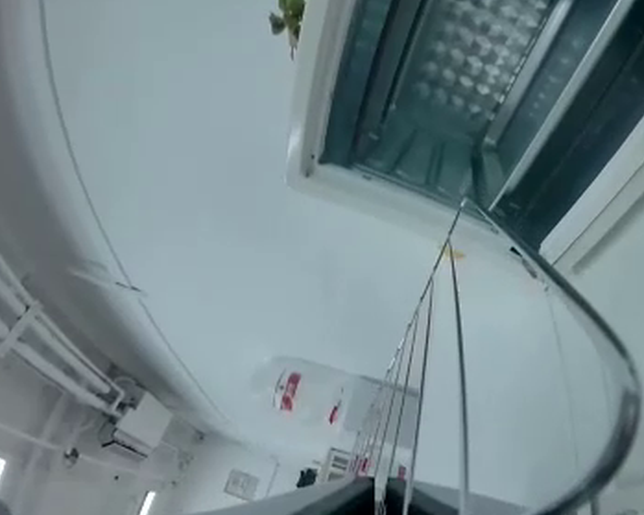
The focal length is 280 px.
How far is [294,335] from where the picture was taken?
121.6 centimetres

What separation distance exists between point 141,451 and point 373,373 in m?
3.38

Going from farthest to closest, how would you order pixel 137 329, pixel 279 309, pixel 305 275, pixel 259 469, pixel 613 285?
pixel 259 469 > pixel 137 329 > pixel 279 309 > pixel 305 275 > pixel 613 285

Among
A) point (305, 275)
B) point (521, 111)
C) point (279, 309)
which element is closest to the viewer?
point (521, 111)

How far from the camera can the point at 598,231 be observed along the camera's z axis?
0.495 feet

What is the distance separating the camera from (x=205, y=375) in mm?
2018

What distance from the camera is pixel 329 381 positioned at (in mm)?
1255

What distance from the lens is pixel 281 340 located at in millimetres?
1288

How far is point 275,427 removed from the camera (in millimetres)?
2455

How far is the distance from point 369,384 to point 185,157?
3.774ft

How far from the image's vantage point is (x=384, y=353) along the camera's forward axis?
107.4 centimetres

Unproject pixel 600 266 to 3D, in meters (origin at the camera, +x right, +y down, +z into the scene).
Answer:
(0.211, -0.009, 0.154)

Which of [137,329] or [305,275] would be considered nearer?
[305,275]

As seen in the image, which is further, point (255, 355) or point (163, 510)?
point (163, 510)

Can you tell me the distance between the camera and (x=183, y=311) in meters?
1.43

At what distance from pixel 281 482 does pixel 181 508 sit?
1790mm

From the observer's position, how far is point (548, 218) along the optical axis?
212 millimetres

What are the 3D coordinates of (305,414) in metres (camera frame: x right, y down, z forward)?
(-0.103, 0.731, 1.188)

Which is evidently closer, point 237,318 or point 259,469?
point 237,318

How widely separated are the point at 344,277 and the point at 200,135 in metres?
0.58

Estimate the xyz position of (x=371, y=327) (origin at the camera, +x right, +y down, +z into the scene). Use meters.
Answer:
(0.182, 0.257, 0.999)

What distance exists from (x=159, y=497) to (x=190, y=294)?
4.35 m

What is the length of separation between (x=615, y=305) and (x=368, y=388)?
1217 millimetres
